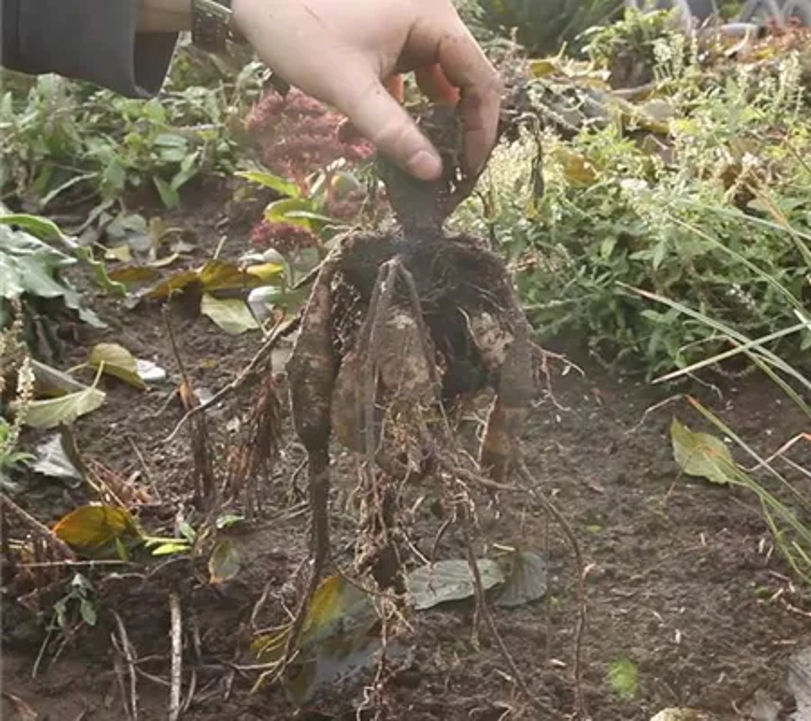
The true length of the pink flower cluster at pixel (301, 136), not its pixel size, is 0.11 m.
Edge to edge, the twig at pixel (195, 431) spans 0.01 m.
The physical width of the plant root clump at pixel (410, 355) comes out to 0.14 m.
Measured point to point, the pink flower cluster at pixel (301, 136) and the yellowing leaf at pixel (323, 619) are 0.53 m apart.
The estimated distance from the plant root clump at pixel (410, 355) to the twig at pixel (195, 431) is 0.26 m.
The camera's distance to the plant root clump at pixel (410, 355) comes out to 1.19 m.
